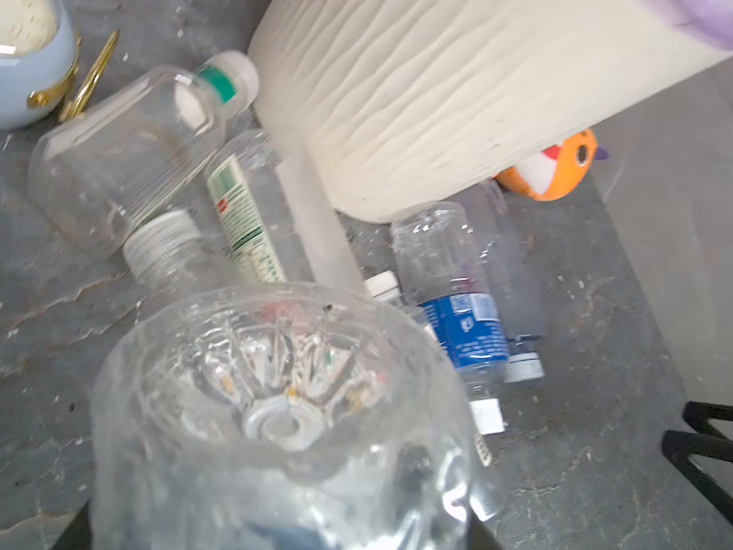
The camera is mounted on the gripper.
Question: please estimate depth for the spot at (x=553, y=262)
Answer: Approximately 60.3cm.

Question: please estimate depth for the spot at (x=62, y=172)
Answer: Approximately 18.5cm.

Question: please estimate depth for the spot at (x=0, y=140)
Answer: Approximately 21.1cm.

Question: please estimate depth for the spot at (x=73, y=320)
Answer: Approximately 21.5cm.

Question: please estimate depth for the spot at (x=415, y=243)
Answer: Approximately 37.7cm.

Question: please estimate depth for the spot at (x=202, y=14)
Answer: Approximately 34.2cm.

